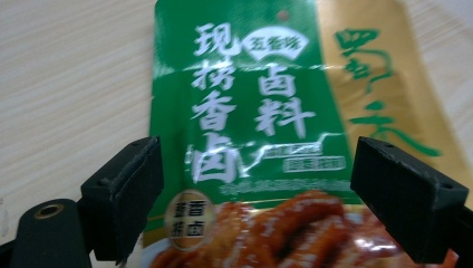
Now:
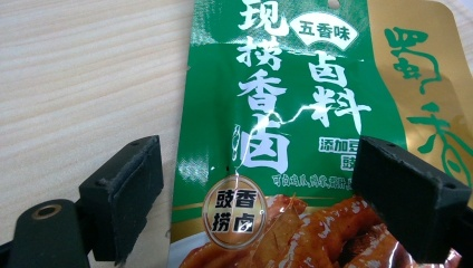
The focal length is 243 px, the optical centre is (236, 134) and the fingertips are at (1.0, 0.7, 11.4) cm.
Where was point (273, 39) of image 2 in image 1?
[227, 59]
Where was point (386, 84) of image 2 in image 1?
[332, 88]
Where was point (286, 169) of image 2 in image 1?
[233, 178]
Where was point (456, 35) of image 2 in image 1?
[408, 27]
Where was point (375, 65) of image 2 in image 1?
[323, 70]
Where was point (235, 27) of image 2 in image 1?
[191, 54]
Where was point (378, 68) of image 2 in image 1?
[326, 73]
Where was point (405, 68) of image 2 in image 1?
[355, 69]
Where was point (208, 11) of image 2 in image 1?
[166, 43]
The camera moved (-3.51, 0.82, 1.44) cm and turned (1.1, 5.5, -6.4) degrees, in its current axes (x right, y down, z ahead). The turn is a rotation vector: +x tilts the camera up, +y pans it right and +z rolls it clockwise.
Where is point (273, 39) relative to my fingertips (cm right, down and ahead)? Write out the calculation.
In image 1: (227, 59)
Lens distortion: small
With the camera's turn undone = (227, 59) rotated by (-1.1, -5.5, 6.4) degrees = (212, 62)
Disparity in x = 212 − 273 = -61 px
Pixels from centre = 212 − 236 = -24 px
Depth = (focal length × move right − pixels from centre × move ahead) / disparity = (243 × (-3.51) − (-24) × 1.44) / (-61) = (-852.93 − (-34.56)) / (-61) = -818.37 / (-61) = 13.4 cm
Right of the camera = (x − centre x) × depth / focal length = (273 − 236) × 13.4 / 243 = 2.0 cm
Down from the camera = (y − centre y) × depth / focal length = (39 − 134) × 13.4 / 243 = -5.2 cm
Offset = (right, down, depth) − fingertips = (2.0, -5.2, 13.4) − (1.0, 0.7, 11.4) = (1.0, -5.9, 2.0) cm
If I closed now, would that point be between the fingertips? no
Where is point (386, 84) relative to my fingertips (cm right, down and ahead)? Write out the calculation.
In image 1: (332, 88)
Lens distortion: small
With the camera's turn undone = (332, 88) rotated by (-1.1, -5.5, 6.4) degrees = (310, 104)
Disparity in x = 310 − 386 = -76 px
Pixels from centre = 310 − 236 = 74 px
Depth = (focal length × move right − pixels from centre × move ahead) / disparity = (243 × (-3.51) − 74 × 1.44) / (-76) = (-852.93 − 106.56) / (-76) = -959.49 / (-76) = 12.6 cm
Right of the camera = (x − centre x) × depth / focal length = (386 − 236) × 12.6 / 243 = 7.8 cm
Down from the camera = (y − centre y) × depth / focal length = (84 − 134) × 12.6 / 243 = -2.6 cm
Offset = (right, down, depth) − fingertips = (7.8, -2.6, 12.6) − (1.0, 0.7, 11.4) = (6.8, -3.3, 1.2) cm
If I closed now, would that point be between the fingertips? no
